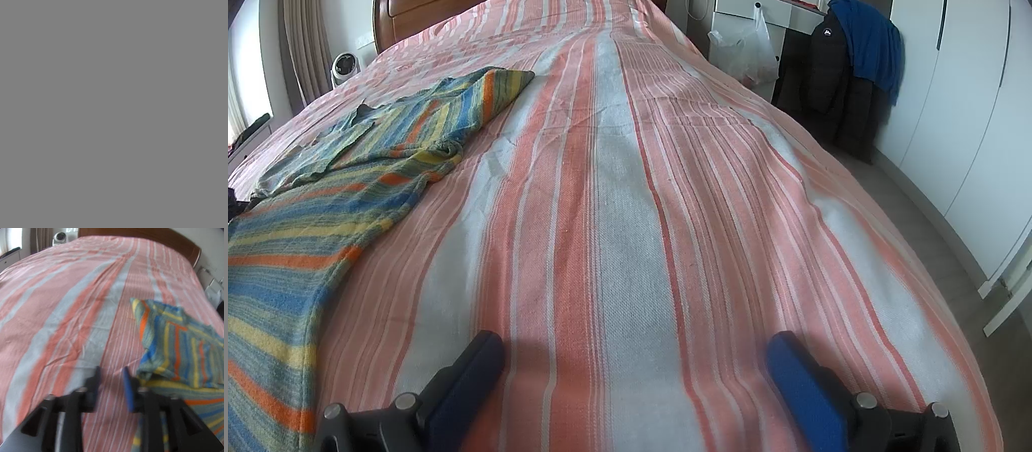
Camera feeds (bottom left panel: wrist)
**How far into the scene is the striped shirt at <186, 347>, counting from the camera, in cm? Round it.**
About 16 cm

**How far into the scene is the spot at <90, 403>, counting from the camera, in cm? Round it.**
About 7 cm

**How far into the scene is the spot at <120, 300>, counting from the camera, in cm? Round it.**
About 20 cm

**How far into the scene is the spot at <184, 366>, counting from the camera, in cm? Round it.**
About 14 cm

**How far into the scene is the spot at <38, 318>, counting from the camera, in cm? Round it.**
About 14 cm

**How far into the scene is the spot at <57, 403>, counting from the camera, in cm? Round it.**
About 6 cm

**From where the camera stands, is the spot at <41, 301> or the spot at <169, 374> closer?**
The spot at <169, 374>

